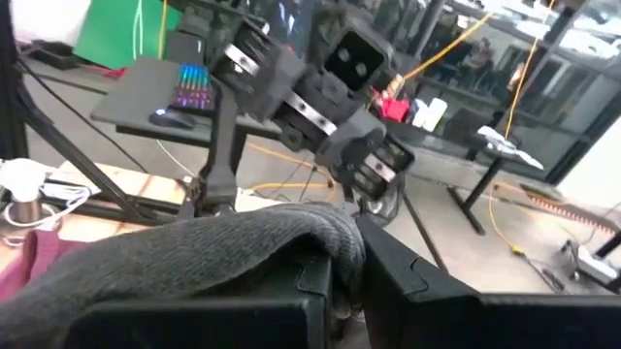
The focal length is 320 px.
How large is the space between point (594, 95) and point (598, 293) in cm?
295.6

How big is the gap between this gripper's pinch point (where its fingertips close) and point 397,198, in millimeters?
2470

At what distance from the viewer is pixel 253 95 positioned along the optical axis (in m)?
0.251

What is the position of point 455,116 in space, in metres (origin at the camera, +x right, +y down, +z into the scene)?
(1.141, -0.476, 2.567)

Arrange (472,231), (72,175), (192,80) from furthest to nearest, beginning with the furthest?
(472,231)
(192,80)
(72,175)

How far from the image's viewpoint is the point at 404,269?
0.067m

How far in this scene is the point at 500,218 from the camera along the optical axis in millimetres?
3389

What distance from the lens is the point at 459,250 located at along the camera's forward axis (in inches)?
103.78

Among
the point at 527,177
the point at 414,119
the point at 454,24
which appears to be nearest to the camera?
the point at 414,119

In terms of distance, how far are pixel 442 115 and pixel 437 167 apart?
1554mm

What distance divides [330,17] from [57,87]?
10.778 feet

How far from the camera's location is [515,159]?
2616mm

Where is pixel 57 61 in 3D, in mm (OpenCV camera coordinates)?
(-2422, -1059, 2900)

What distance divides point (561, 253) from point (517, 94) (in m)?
2.036

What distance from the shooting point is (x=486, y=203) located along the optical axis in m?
3.613

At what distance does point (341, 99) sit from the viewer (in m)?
0.265

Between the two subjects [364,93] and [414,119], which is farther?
[414,119]

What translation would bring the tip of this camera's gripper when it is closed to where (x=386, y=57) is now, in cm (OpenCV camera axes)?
(4.9, -11.7, 15.5)

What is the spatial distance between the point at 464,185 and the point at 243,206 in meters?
3.513

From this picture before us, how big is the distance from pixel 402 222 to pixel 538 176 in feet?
11.786

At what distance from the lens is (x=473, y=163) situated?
456.5 cm

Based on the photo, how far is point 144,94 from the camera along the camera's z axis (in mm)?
1066

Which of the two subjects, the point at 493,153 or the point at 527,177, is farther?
the point at 527,177

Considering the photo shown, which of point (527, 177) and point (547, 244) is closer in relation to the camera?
point (547, 244)

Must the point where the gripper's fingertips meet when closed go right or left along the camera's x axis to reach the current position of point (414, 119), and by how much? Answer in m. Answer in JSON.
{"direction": "right", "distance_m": 0.729}

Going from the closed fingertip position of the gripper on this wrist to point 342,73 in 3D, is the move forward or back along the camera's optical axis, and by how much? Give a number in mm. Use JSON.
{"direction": "forward", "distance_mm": 169}

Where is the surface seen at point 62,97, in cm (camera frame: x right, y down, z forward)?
(-210.1, -63.9, 256.4)
